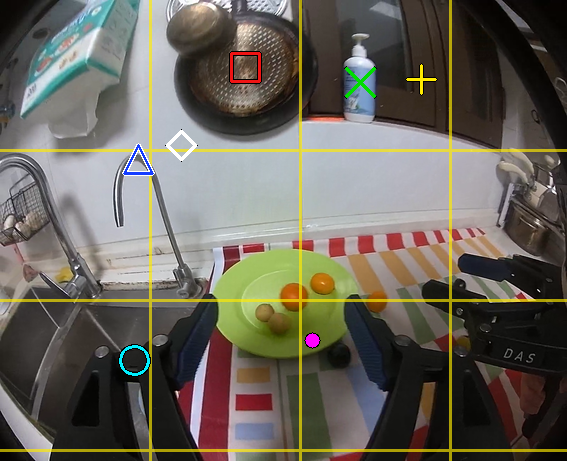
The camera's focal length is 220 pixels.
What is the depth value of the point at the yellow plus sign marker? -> The camera is 0.325 metres from the point at the yellow plus sign marker.
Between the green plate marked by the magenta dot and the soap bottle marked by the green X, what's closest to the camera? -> The green plate sits closer.
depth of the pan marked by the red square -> Close to 0.230 metres.
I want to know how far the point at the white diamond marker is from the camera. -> 0.317 metres from the camera.
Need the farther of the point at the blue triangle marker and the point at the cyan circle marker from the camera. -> It would be the point at the blue triangle marker.
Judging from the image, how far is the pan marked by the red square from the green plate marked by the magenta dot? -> ~0.373 metres
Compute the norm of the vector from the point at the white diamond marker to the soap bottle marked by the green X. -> Around 0.331 metres.
